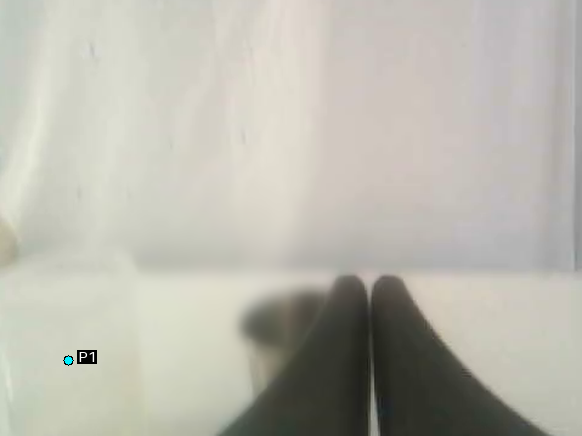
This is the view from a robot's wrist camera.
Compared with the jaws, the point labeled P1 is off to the left.
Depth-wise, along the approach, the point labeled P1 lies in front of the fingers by 25cm.
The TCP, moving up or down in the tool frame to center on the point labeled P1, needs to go 19cm down.
